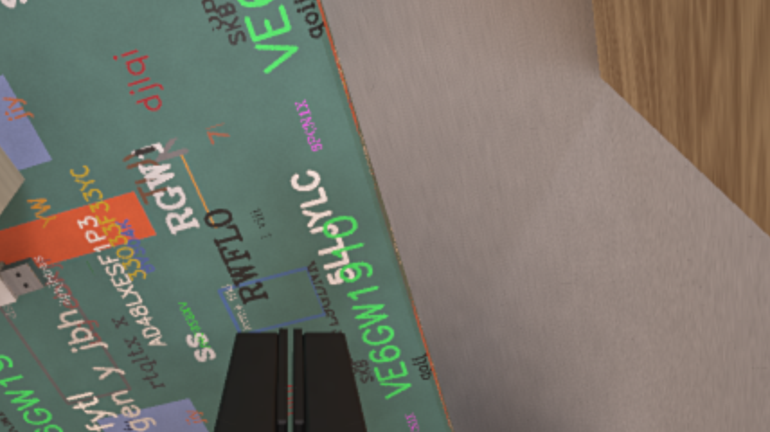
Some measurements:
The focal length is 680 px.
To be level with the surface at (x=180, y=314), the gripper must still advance 129 mm.
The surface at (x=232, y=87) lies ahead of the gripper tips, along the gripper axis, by 127 mm.
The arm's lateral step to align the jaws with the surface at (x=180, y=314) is 43 mm left.
